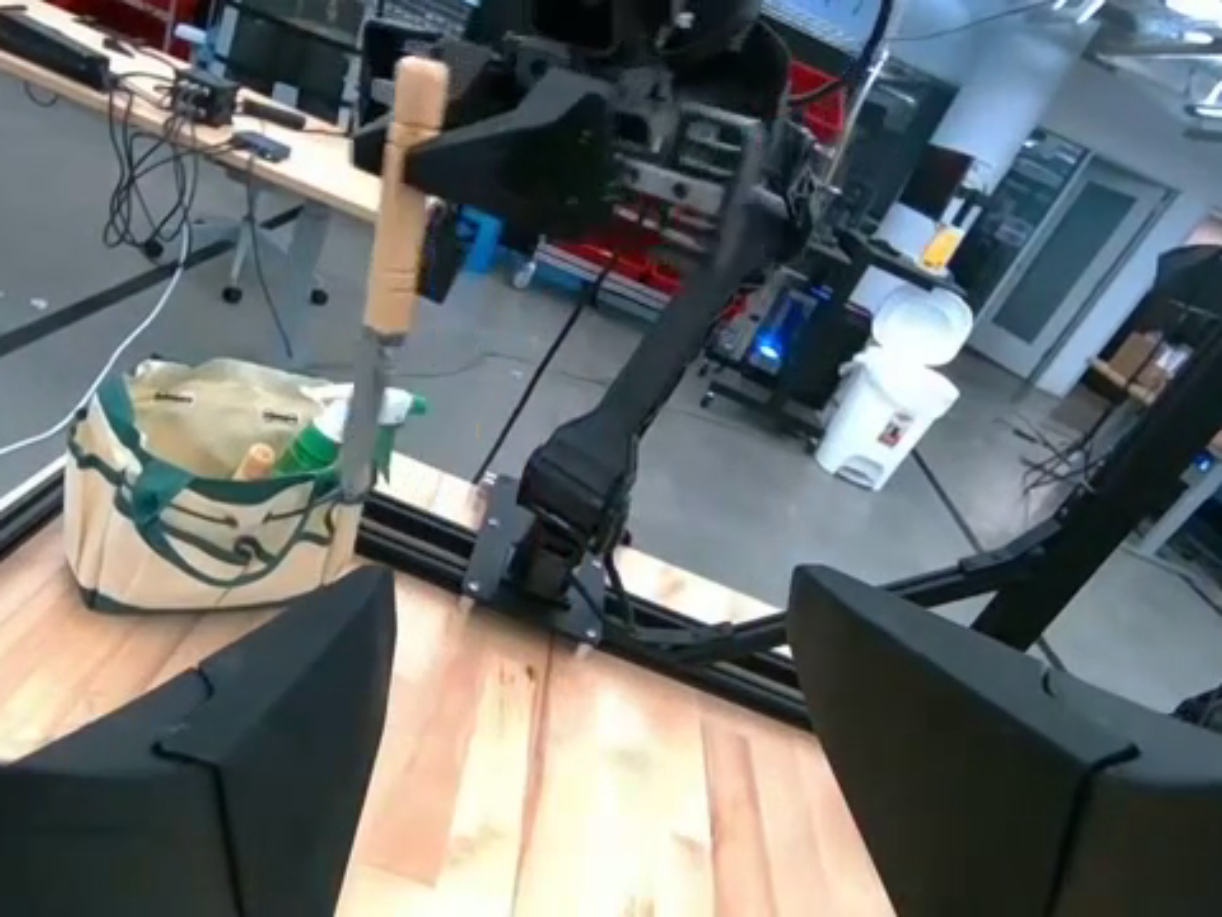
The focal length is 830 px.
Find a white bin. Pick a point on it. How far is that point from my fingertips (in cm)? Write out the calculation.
Where the fingertips would meet: at (600, 610), depth ≈ 11.0 cm
White bin: at (899, 393), depth ≈ 358.3 cm
Forward = object depth - fingertip depth = 358.3 - 11.0 = 347.3 cm
Right of the fingertips ≈ 163.1 cm
Down from the fingertips ≈ -33.5 cm
Total distance = sqrt(forward^2 + right^2 + down^2) = sqrt(347.3^2 + 163.1^2 + (-33.5)^2) = 385.2 cm
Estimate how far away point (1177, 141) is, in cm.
458.2
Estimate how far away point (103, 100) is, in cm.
176.7
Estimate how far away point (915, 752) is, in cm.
7.8
